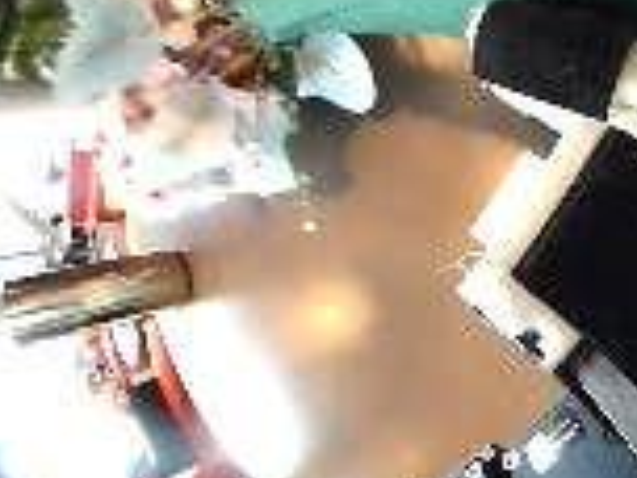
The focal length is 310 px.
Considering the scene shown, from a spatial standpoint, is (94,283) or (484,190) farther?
(94,283)

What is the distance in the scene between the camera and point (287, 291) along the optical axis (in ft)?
1.056

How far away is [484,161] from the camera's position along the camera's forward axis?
0.590ft

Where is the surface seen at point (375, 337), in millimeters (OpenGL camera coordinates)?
(45, -82, -251)

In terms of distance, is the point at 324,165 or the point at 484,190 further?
the point at 324,165

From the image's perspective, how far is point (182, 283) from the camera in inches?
18.62

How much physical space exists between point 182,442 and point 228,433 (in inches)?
30.35

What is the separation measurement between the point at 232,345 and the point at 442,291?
0.312 m

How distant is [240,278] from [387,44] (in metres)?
0.291

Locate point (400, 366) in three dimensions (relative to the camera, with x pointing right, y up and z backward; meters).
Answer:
(0.063, -0.103, -0.236)

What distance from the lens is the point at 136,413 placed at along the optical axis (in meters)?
1.007

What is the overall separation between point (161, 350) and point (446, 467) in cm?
109.7

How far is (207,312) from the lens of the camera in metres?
0.456

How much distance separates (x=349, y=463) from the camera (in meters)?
0.290

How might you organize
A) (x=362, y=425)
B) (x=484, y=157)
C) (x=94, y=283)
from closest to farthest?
(x=484, y=157), (x=362, y=425), (x=94, y=283)

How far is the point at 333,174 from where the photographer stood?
267 millimetres

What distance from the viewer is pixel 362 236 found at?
0.822ft

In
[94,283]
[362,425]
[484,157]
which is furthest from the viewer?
[94,283]

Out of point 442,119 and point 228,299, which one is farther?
point 228,299

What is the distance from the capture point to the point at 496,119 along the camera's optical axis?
0.171m

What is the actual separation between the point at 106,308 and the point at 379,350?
370 millimetres

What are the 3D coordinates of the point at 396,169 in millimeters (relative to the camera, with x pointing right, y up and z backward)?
(55, 51, -225)

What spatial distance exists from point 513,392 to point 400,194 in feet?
0.534
